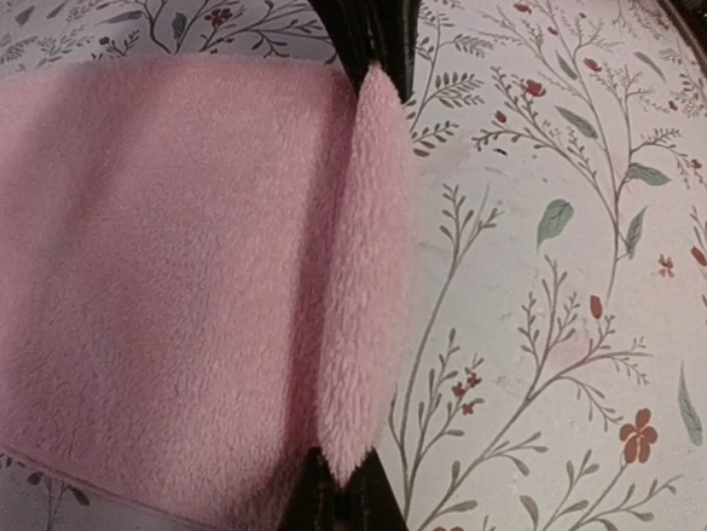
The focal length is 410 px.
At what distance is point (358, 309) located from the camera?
0.310ft

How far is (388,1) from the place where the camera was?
98 mm

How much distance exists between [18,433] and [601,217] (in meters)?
0.213

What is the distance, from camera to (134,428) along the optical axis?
90 mm

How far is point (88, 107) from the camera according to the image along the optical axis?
0.131 m

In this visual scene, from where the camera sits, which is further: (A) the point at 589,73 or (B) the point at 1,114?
(A) the point at 589,73

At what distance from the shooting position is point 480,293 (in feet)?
0.415

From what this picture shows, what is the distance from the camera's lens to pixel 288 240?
0.110 meters

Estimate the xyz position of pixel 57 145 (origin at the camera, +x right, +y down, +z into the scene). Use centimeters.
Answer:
(-11.2, -4.5, 12.4)

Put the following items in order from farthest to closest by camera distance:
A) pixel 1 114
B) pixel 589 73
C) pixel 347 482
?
pixel 589 73 → pixel 1 114 → pixel 347 482

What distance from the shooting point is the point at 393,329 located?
0.314ft

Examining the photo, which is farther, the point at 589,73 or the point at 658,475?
the point at 589,73

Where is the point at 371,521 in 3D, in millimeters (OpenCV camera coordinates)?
(3, 45, 63)

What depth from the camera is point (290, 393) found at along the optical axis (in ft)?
0.313

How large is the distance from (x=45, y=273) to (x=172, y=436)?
0.218ft

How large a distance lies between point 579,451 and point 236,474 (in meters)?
0.100

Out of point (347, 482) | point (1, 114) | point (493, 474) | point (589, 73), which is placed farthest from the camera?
point (589, 73)

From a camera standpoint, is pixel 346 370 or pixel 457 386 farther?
pixel 457 386

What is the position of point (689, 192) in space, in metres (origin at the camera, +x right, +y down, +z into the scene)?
(0.162, -0.033, 0.151)

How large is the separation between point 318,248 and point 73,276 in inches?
2.98

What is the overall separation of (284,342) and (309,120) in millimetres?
71

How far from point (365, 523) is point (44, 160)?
15.7 cm

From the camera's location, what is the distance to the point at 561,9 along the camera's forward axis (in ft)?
0.683
